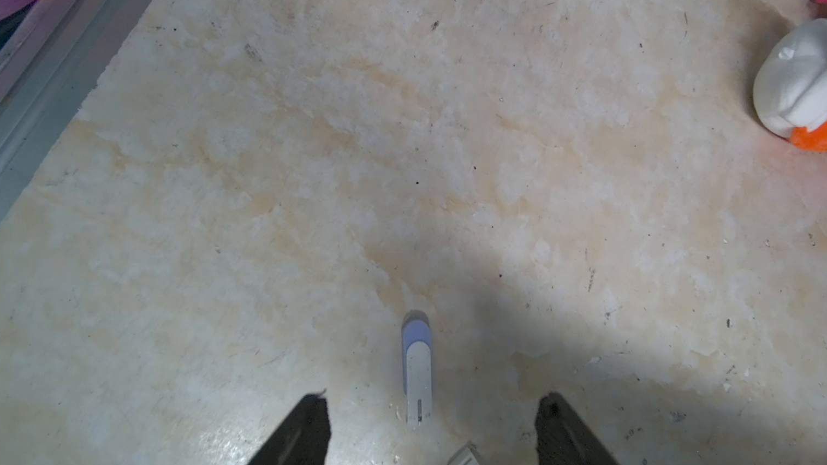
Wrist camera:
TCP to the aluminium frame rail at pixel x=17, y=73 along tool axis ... 18 cm.
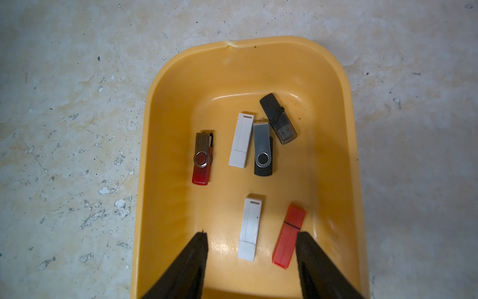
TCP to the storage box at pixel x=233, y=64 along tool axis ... 11 cm.
